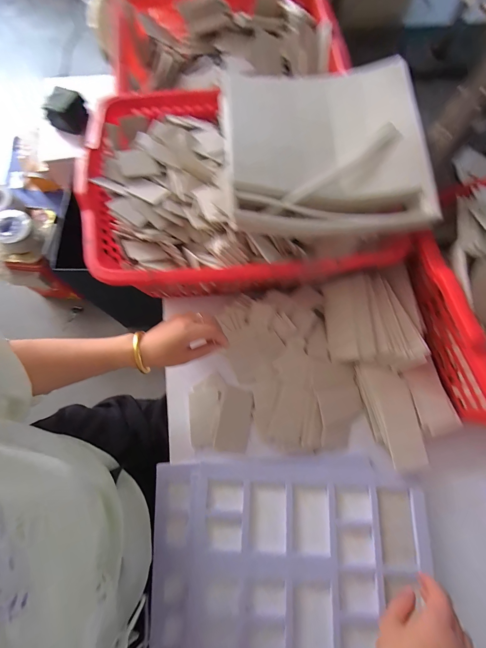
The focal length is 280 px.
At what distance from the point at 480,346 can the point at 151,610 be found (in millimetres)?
574

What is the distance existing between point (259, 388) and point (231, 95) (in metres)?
0.484

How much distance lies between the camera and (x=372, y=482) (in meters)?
0.438

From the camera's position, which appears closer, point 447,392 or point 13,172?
point 447,392

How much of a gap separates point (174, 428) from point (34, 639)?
0.300 metres

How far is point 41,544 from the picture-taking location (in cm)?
22.2

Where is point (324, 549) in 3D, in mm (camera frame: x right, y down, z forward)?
(118, 329, 409)

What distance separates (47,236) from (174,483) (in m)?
1.008

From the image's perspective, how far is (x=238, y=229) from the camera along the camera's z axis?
387 millimetres

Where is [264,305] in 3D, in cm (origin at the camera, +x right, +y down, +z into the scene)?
(3.8, -3.2, 49.7)

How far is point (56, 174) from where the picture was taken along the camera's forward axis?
1.241 m

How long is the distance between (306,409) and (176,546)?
285mm

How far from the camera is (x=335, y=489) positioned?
437 mm

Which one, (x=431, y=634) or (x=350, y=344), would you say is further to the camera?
(x=350, y=344)

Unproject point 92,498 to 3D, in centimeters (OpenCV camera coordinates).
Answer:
(-16.4, 19.1, 30.5)

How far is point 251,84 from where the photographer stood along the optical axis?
1.454ft

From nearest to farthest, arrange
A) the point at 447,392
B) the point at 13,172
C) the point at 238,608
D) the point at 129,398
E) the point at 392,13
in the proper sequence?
the point at 238,608
the point at 447,392
the point at 129,398
the point at 392,13
the point at 13,172

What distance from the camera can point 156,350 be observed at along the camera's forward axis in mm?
393

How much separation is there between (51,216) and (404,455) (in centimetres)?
131.5

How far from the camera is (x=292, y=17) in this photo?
2.030ft

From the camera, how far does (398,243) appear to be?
403 mm

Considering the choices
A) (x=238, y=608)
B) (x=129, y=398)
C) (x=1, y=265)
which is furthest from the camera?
(x=1, y=265)

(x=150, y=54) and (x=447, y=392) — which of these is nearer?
(x=447, y=392)
